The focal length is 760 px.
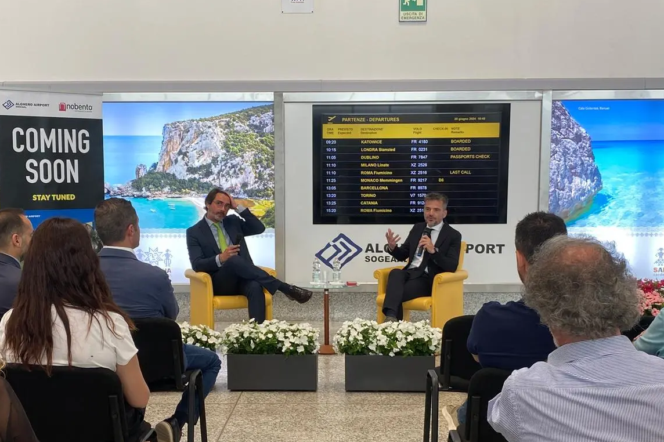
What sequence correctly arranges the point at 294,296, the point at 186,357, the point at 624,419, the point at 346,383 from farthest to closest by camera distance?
the point at 294,296, the point at 346,383, the point at 186,357, the point at 624,419

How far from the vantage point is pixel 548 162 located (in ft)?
27.1

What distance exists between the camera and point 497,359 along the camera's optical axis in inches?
125

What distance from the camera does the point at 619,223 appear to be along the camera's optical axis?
8416 mm

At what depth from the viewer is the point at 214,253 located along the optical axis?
7.28m

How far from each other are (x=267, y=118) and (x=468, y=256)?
103 inches

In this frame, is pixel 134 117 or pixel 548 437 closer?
pixel 548 437

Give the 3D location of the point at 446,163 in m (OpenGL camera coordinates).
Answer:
(1.21, 0.60, -8.23)

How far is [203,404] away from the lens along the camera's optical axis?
4.33 metres

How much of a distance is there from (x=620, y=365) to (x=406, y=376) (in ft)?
12.2

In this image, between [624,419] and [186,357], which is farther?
[186,357]

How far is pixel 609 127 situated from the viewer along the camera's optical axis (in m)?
8.33

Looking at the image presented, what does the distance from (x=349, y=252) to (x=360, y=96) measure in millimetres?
1655

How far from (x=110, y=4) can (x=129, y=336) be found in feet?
19.6

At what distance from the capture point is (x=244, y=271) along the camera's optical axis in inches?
280

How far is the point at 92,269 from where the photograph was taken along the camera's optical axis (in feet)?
10.3

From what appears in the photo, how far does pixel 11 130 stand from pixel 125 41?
2670 mm

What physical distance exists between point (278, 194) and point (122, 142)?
181 cm

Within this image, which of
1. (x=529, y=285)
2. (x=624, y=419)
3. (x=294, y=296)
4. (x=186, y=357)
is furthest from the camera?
(x=294, y=296)

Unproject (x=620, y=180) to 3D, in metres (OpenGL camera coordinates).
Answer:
(3.13, 0.43, -8.40)

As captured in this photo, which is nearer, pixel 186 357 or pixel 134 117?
pixel 186 357

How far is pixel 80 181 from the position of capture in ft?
20.8

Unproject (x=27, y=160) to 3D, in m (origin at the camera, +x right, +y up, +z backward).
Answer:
(-2.36, 0.47, -5.94)
